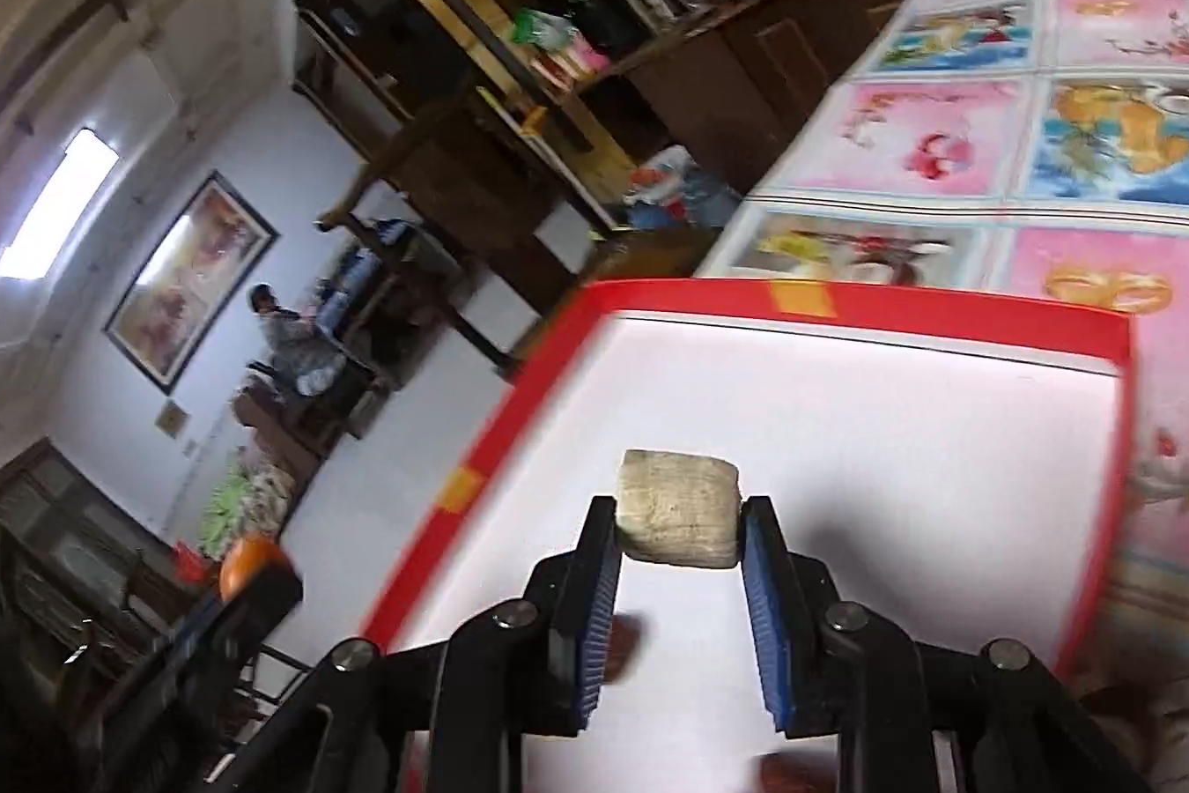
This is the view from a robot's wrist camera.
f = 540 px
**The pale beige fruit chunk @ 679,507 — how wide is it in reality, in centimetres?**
2.6 centimetres

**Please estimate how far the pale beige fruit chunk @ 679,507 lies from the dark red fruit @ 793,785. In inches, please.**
3.1 inches

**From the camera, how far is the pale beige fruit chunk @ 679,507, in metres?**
0.111 metres

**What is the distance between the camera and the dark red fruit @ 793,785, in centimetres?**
10.3 centimetres

